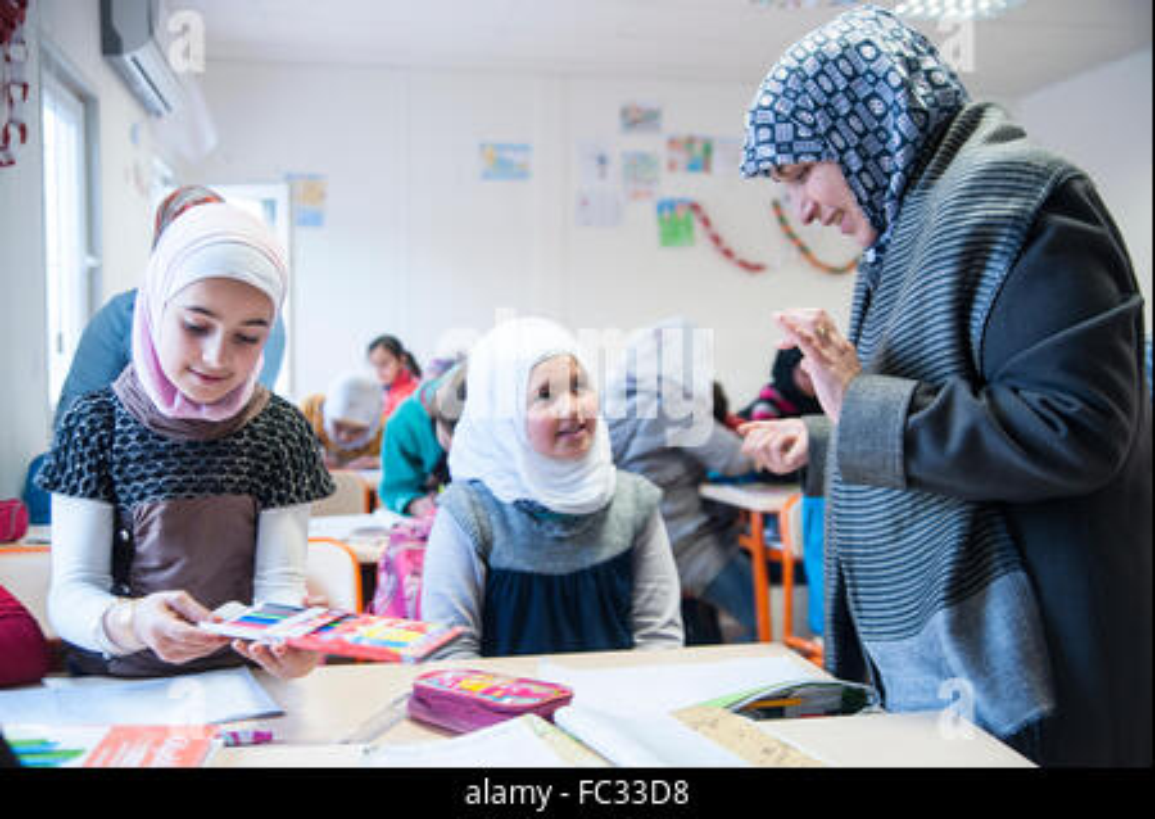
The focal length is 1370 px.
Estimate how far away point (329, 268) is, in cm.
226.2
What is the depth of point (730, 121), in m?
2.164
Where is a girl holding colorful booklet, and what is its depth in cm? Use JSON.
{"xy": [183, 465], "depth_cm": 179.0}
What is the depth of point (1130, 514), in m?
1.796
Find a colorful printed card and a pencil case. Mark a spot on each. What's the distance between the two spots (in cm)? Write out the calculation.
Colorful printed card: pixel (334, 632), depth ≈ 166.1 cm
Pencil case: pixel (481, 699), depth ≈ 179.6 cm
Offset in the image plane ≈ 20.0 cm
Depth offset = 179.6 - 166.1 = 13.5 cm
Total distance = √(offset in the image plane² + depth offset²) = √(20.0² + 13.5²) = 24.1 cm
